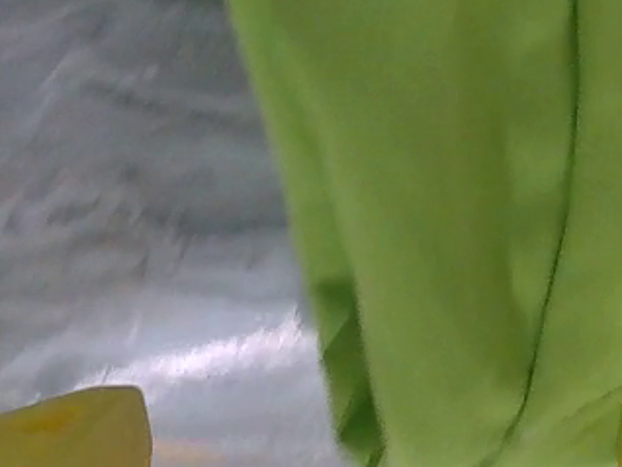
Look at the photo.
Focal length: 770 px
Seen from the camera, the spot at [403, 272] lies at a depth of 8.0 cm.
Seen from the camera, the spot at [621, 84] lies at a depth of 7.4 cm.
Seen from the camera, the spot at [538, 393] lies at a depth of 8.7 cm.
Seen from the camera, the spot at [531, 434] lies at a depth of 9.0 cm.
